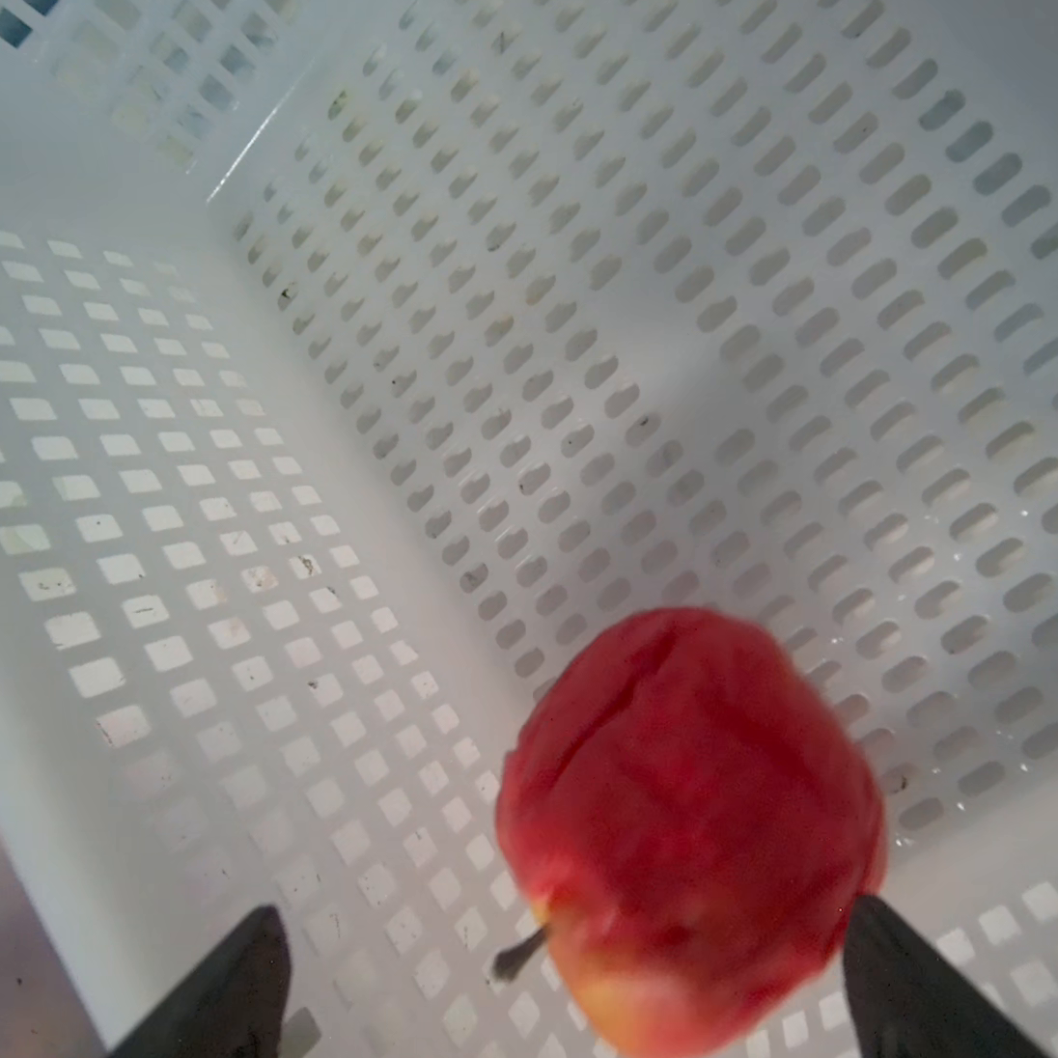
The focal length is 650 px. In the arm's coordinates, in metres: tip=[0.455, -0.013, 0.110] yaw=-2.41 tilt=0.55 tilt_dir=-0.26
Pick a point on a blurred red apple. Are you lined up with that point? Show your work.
Blurred red apple: pixel (686, 828)
Going straight down, the gripper lands at: (597, 838)
Gap right in the image ≈ 0.015 m
Gap up in the image ≈ 0.002 m
Image right, in the arm's axes = (cos(yaw), sin(yaw)) = (cos(-2.41), sin(-2.41)) = (-0.744, -0.668)
Image up, in the arm's axes = (-sin(yaw), cos(yaw)) = (0.668, -0.744)
Move = gap right × image right + gap up × image up = 0.015 × (-0.744, -0.668) + 0.002 × (0.668, -0.744) = (-0.010, -0.012) m
Target = tip + move = (0.455, -0.013) + (-0.010, -0.012) = (0.445, -0.025) m
Distance to move = √((-0.010)² + (-0.012)²) = 0.016 m
Lined up (within 0.02 m)? 0.016 < 0.02, so yes
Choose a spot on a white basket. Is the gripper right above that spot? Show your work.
White basket: pixel (717, 307)
Going straight down, the gripper lands at: (597, 838)
Gap right in the image ≈ 0.017 m
Gap up in the image ≈ 0.110 m
Image right, in the arm's axes = (cos(yaw), sin(yaw)) = (cos(-2.41), sin(-2.41)) = (-0.744, -0.668)
Image up, in the arm's axes = (-sin(yaw), cos(yaw)) = (0.668, -0.744)
Move = gap right × image right + gap up × image up = 0.017 × (-0.744, -0.668) + 0.110 × (0.668, -0.744) = (0.061, -0.093) m
Target = tip + move = (0.455, -0.013) + (0.061, -0.093) = (0.516, -0.106) m
Distance to move = √(0.061² + (-0.093)²) = 0.111 m
Lined up (within 0.02 m)? 0.111 ≥ 0.02, so no
